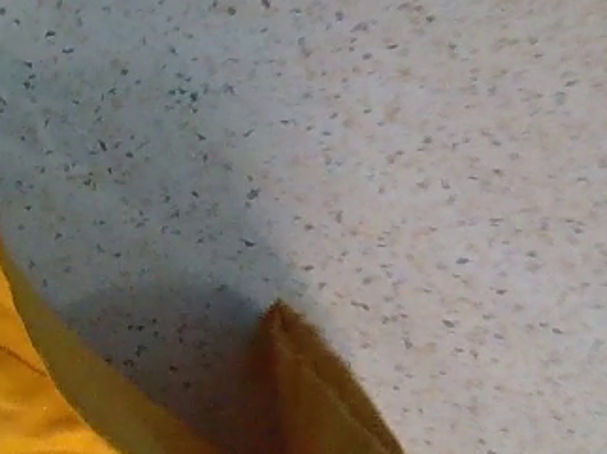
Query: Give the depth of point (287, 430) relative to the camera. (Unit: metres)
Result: I'd estimate 0.244 m.
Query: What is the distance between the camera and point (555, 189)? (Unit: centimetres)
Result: Somewhere near 31.0 cm.
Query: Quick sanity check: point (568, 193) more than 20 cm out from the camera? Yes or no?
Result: Yes
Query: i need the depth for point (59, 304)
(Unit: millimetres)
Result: 223 mm.
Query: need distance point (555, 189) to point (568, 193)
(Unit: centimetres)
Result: They're about 0.8 cm apart.
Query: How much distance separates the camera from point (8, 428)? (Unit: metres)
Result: Roughly 0.212 m.
